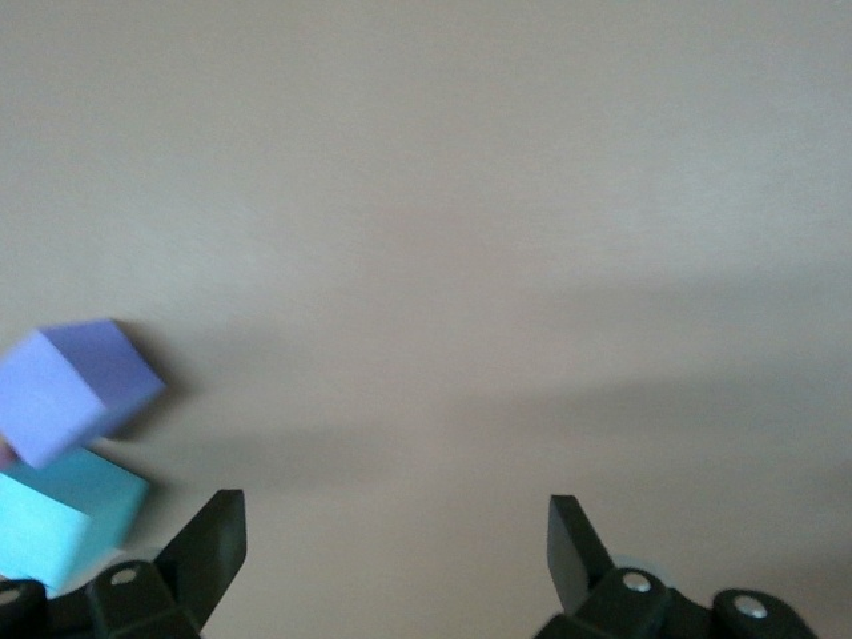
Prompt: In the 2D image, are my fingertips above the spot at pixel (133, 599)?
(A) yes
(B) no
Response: A

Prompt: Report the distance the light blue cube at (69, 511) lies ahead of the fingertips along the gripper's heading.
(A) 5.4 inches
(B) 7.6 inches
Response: A

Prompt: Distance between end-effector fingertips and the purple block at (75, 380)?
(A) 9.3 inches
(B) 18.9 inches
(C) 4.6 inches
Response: A

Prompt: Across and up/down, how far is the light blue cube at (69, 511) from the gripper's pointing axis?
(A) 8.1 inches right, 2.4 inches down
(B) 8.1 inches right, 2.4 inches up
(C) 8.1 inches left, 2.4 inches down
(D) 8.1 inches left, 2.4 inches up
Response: C

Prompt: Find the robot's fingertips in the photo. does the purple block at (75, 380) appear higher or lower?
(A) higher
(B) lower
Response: A

